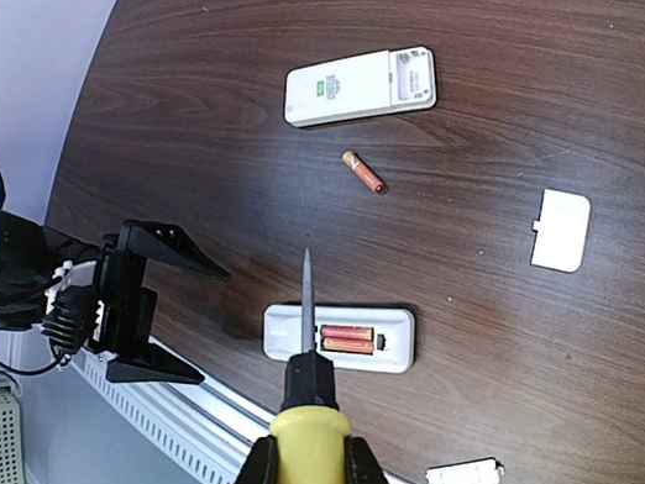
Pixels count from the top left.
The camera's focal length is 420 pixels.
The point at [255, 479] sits 2.7 inches from the camera.
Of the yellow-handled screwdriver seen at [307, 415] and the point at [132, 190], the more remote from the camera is the point at [132, 190].
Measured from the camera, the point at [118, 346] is 12.6 inches away.
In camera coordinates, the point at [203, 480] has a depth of 15.6 inches.
